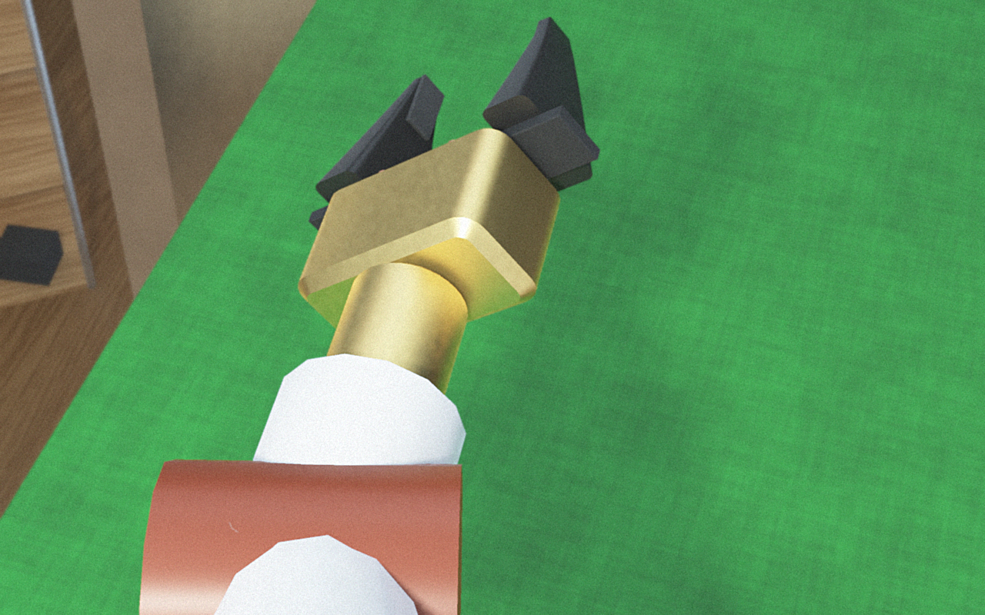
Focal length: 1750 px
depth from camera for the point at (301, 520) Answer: The point at (301, 520) sits about 19.8 in away.
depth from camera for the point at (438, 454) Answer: The point at (438, 454) sits about 21.7 in away.
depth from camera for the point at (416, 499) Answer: The point at (416, 499) sits about 20.1 in away.
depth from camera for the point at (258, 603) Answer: The point at (258, 603) sits about 18.5 in away.
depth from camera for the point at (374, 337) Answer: The point at (374, 337) sits about 22.6 in away.
